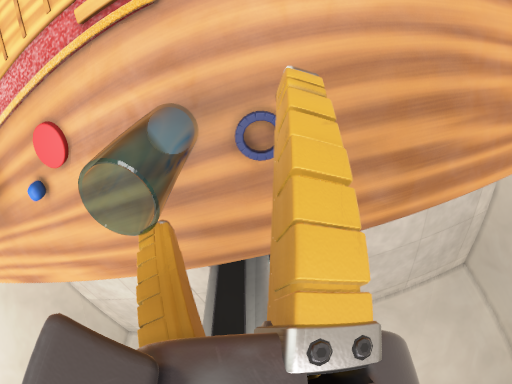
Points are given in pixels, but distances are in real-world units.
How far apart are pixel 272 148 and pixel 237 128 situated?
38 mm

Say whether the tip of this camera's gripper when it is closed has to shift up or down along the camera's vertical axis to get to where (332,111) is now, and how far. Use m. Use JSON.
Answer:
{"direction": "up", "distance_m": 0.033}

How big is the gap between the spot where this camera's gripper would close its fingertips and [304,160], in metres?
0.087

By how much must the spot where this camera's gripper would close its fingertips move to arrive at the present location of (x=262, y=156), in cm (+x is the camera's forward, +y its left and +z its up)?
(8.2, -0.4, 4.0)

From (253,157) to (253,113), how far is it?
43mm

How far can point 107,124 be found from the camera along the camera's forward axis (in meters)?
0.204

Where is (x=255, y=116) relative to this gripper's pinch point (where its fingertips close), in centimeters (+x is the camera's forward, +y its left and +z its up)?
(6.0, 0.2, 7.3)

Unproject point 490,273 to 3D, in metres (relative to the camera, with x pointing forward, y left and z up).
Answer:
(1.323, -2.163, -0.752)

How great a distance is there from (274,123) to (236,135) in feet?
0.118

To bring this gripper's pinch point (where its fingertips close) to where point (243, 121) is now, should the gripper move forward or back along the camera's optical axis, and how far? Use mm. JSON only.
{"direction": "forward", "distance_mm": 62}

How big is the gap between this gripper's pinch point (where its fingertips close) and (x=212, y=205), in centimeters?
13.3

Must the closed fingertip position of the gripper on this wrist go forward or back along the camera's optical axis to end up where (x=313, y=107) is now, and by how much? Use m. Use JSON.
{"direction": "back", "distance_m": 0.069}

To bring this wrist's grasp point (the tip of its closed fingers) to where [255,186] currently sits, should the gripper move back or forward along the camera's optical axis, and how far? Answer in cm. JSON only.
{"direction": "forward", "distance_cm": 11.0}

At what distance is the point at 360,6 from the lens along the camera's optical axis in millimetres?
148

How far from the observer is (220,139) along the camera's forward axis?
0.723 ft

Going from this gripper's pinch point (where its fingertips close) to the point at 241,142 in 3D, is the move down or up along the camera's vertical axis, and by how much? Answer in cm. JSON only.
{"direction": "up", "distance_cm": 5.2}

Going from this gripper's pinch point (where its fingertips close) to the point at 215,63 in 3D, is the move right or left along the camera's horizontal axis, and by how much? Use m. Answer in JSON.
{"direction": "left", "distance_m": 0.036}

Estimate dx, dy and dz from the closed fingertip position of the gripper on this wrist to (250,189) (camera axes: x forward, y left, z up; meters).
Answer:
(0.112, 0.008, 0.009)

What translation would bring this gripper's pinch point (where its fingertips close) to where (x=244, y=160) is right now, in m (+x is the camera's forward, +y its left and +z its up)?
(0.092, 0.013, 0.038)

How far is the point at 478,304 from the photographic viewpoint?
53.65 inches
